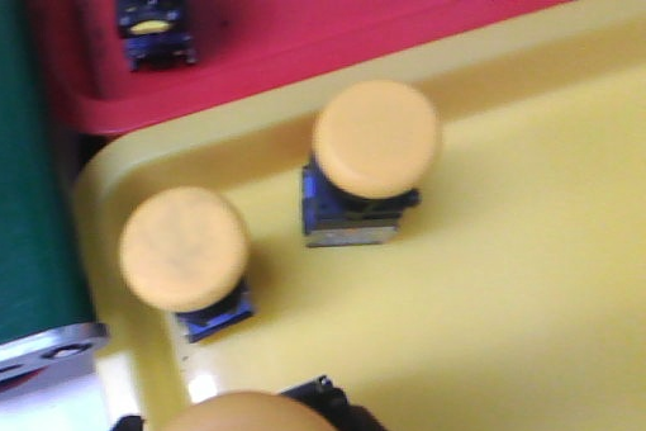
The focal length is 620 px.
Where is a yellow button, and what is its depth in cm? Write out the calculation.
Pixel: (376, 133)
Edges: (321, 110), (430, 165)
Apparent size = √((430 − 321)² + (165 − 110)²) = 122 px
Actual size ≈ 3.7 cm
Distance from the camera = focal length × actual size / apparent size = 620 × 3.7 / 122 = 18.8 cm
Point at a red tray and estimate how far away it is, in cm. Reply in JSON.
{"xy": [256, 45], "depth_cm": 28.7}
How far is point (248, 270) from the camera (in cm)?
26.2
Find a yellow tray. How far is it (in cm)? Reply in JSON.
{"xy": [487, 332], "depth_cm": 25.2}
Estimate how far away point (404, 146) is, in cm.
19.0
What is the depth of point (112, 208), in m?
0.24
